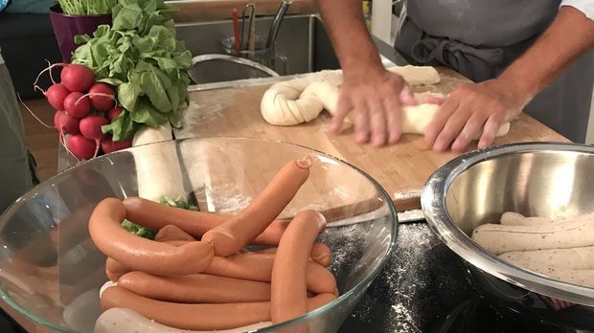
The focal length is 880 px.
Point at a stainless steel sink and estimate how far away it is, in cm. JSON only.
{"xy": [289, 42], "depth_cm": 175.2}
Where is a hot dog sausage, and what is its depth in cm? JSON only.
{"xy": [189, 220], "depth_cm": 79.8}
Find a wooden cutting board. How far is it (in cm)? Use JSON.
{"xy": [312, 134], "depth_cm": 112.4}
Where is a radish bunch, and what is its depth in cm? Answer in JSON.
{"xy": [83, 111], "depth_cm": 102.2}
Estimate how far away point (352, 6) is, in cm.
127.2
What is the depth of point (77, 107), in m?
1.015
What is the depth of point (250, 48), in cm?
163.8
